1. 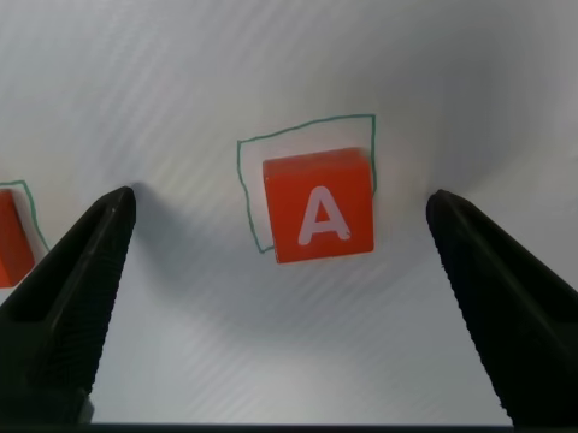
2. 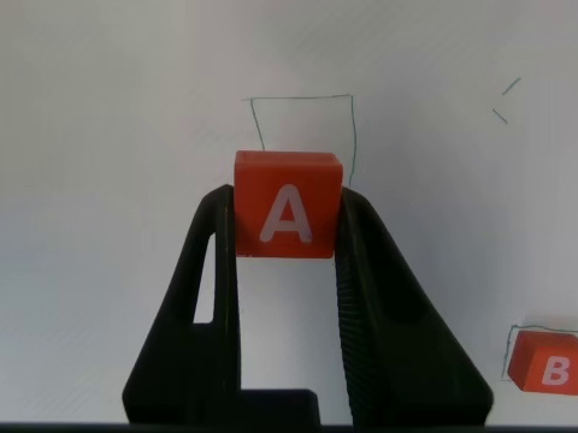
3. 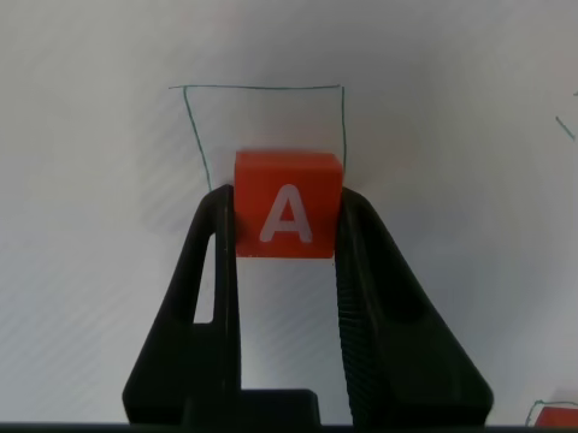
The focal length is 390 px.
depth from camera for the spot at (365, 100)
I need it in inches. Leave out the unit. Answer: 4.8
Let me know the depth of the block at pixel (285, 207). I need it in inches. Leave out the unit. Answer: 4.4
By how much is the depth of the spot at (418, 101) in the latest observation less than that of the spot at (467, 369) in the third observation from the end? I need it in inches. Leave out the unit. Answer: 1.5
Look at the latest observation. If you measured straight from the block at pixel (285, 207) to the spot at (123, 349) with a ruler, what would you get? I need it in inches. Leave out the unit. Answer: 3.7
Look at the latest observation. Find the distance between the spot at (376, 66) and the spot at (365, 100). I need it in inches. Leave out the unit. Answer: 0.4
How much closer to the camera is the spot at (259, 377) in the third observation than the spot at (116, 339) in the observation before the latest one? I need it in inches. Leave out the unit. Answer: 2.4
